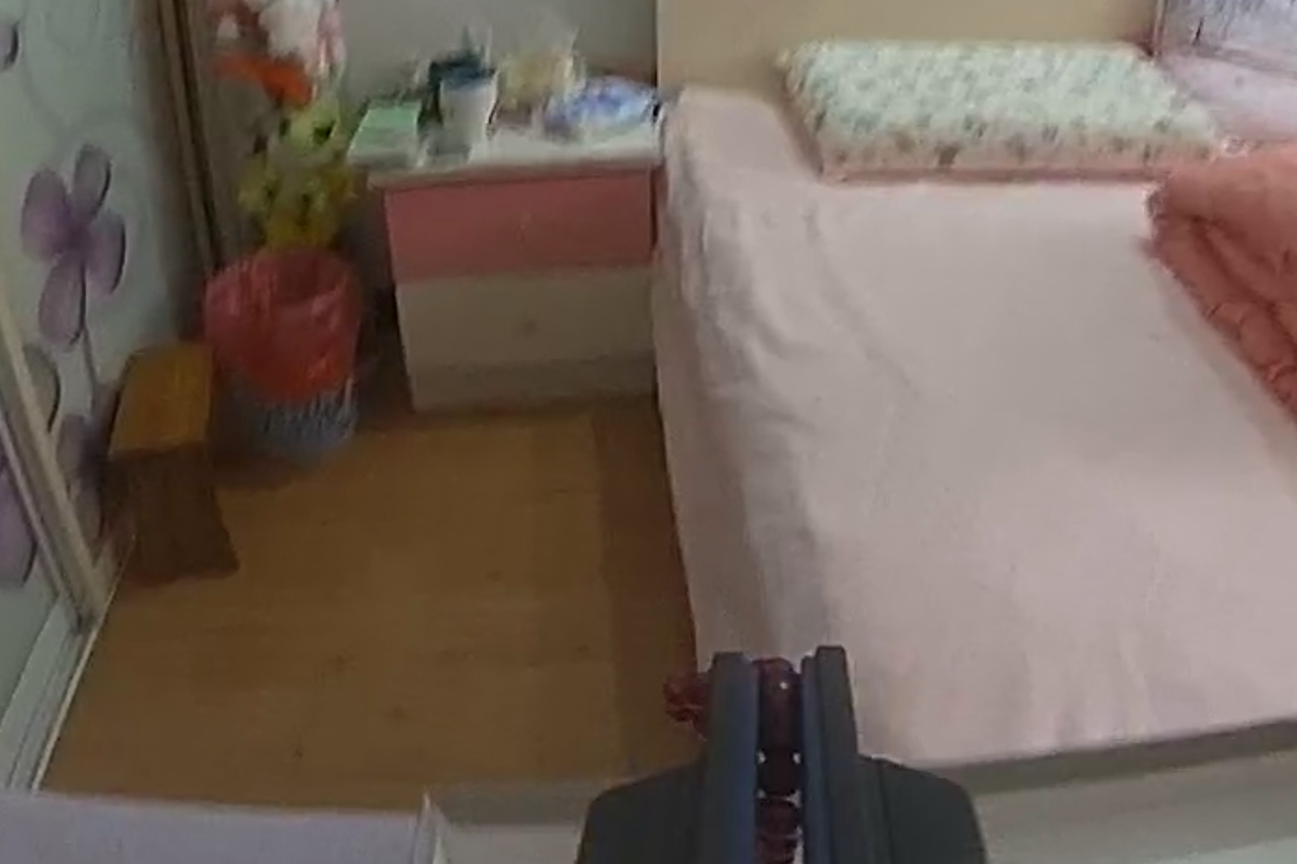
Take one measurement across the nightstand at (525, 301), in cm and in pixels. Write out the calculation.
Actual size: about 45.7 cm
Edges: (514, 132), (533, 402)
Size in the image = sqrt((533 - 514)^2 + (402 - 132)^2) = 271 px
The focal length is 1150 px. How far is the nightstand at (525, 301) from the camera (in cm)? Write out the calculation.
Distance = focal length * actual size / size in the image = 1150 * 45.7 / 271 = 193.9 cm
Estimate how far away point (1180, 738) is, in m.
0.331
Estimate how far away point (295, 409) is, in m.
1.711
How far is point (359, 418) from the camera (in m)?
1.896
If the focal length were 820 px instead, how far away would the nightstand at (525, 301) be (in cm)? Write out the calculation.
Distance = focal length * actual size / size in the image = 820 * 45.7 / 271 = 138.3 cm
